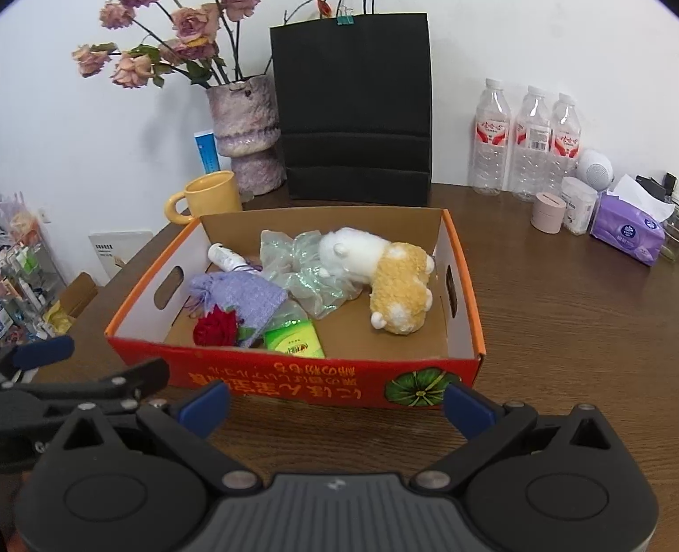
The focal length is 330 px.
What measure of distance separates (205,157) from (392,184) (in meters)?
0.40

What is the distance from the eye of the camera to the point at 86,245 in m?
1.10

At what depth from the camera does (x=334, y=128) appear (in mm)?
504

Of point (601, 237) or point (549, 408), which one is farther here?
point (601, 237)

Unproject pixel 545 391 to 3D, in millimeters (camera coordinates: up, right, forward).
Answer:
(-103, 192, 249)

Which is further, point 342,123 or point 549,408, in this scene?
point 342,123

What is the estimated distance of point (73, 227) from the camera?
1.06 meters

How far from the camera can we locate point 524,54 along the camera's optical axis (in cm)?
42.4

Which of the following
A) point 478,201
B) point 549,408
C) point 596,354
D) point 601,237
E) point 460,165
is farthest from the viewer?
point 460,165

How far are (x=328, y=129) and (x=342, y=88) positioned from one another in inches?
2.98

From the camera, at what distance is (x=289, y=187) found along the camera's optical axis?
0.60 metres

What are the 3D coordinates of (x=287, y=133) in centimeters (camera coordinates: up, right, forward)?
(25.0, -8.9, 53.2)

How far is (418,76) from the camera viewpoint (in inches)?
16.16

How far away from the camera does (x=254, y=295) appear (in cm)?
31.9

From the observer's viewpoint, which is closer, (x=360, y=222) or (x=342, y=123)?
(x=360, y=222)

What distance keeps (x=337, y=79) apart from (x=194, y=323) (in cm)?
41.2

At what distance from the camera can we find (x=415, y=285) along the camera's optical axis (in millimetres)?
296

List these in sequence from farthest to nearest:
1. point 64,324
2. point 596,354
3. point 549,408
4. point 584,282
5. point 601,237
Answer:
point 64,324 → point 601,237 → point 584,282 → point 596,354 → point 549,408

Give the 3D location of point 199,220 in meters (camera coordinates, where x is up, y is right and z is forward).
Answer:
(0.079, -0.193, 0.424)

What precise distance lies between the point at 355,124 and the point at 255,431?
455 millimetres

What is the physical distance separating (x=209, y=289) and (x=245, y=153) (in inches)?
12.92

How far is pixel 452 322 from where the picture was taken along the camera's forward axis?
0.976 ft

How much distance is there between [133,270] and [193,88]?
45.9 centimetres
